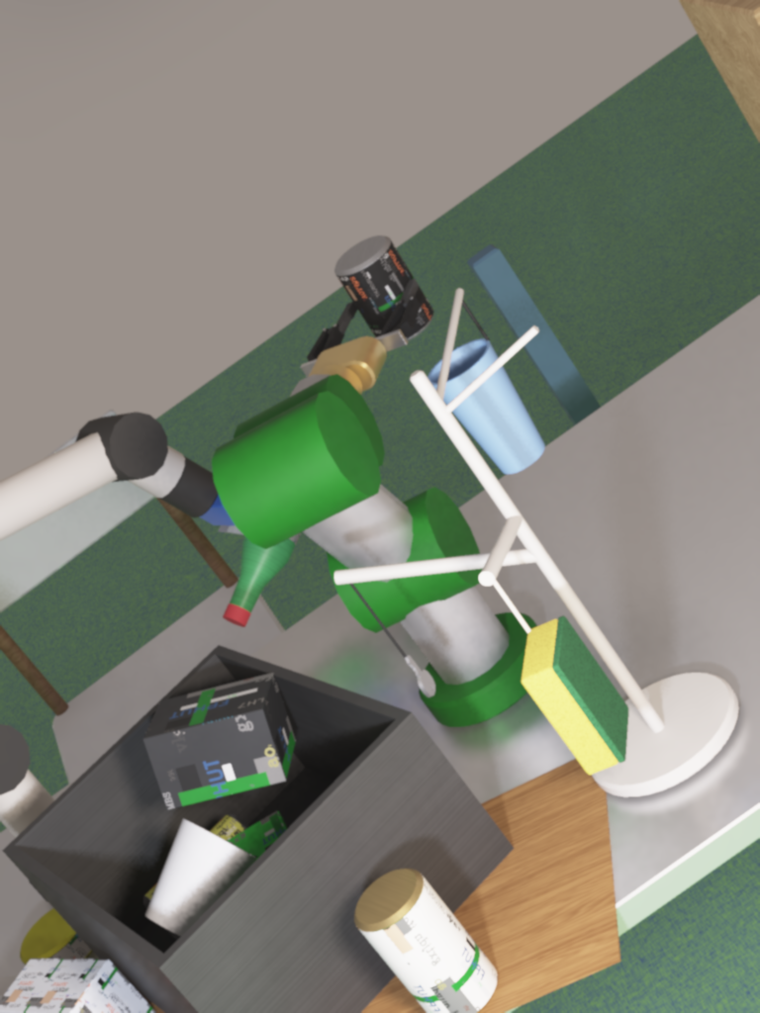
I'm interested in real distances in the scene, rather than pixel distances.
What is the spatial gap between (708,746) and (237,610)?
0.795 m

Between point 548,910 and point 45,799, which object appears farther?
point 45,799

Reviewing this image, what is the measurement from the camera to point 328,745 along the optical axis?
1901 millimetres

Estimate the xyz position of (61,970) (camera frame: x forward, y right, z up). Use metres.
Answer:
(1.835, -0.304, -0.443)

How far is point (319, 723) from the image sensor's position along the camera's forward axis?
1.865m

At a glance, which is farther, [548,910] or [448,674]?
[448,674]

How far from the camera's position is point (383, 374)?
5316 millimetres

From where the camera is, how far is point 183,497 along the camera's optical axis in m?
2.245

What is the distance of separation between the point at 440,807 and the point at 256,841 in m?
0.253

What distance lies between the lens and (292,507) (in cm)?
173.7

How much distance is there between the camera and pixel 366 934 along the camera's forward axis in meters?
1.525

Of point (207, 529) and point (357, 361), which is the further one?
point (207, 529)

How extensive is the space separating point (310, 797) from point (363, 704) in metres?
0.310

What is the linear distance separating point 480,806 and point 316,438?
356mm

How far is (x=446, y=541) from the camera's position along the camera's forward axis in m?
1.865

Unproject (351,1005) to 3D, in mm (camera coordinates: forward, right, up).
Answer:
(1643, -24, -426)

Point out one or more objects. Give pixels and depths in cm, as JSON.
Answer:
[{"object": "cup", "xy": [491, 408], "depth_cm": 171.7}]

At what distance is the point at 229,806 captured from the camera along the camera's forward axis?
78.92 inches
